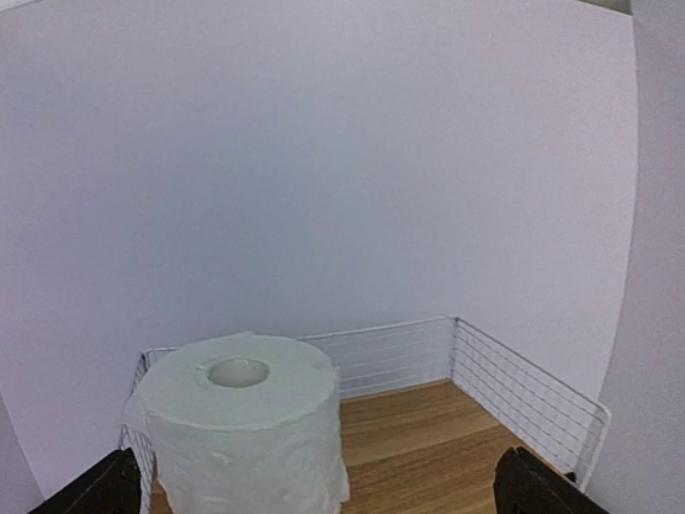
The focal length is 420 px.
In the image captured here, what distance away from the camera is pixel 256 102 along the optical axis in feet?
1.704

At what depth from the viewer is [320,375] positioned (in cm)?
22.3

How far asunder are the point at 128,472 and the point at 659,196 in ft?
2.543

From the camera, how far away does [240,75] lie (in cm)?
50.8

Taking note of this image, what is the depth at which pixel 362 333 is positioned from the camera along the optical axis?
24.06 inches

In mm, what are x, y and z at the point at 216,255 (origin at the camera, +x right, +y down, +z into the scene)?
(-173, -2, 560)

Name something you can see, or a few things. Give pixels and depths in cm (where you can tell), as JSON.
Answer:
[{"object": "plain white roll", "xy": [245, 450], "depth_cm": 17.3}, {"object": "low wire mesh wall", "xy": [529, 401]}, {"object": "top board", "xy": [455, 444], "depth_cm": 31.0}]

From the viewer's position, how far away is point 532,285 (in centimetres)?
62.3

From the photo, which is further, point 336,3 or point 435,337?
point 435,337

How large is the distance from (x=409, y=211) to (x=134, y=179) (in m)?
0.384

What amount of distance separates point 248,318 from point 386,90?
0.371 m

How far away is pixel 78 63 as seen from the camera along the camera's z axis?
47.5cm

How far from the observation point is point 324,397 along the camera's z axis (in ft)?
0.659

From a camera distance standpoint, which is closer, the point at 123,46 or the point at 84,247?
the point at 123,46

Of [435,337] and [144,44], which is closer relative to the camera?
[144,44]

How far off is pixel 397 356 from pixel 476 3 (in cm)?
54.5

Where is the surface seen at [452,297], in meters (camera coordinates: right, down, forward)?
(0.165, 0.060, 0.611)

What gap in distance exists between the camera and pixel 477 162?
0.569 meters
